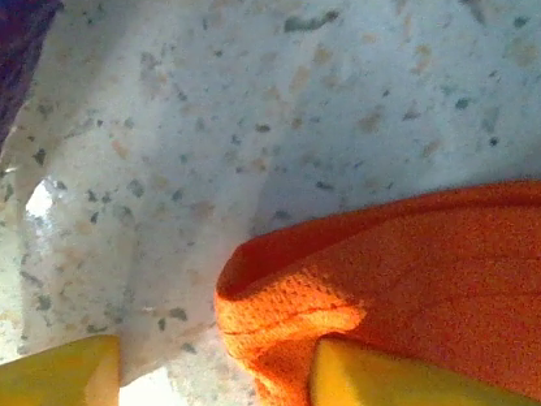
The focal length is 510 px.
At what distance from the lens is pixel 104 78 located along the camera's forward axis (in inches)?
3.00

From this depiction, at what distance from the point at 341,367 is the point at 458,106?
0.044 meters

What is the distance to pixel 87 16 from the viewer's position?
73 millimetres

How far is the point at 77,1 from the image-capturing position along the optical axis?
0.072 meters

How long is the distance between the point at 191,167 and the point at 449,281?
0.150ft

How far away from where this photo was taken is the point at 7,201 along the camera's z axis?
0.082 m

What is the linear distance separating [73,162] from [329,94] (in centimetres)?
4.3

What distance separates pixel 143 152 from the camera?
0.080m

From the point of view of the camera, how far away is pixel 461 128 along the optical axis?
8.2cm

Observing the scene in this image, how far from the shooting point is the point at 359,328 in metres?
0.086

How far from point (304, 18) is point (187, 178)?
0.031 metres

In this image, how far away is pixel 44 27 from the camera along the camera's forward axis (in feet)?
0.184

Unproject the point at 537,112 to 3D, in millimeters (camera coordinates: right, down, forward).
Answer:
(41, -14, 82)

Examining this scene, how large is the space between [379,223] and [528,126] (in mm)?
27

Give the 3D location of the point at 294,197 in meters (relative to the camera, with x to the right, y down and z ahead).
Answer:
(0.004, -0.001, 0.084)

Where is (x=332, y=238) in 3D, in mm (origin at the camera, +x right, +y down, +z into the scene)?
(10, 6, 84)

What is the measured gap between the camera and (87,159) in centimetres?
8.0
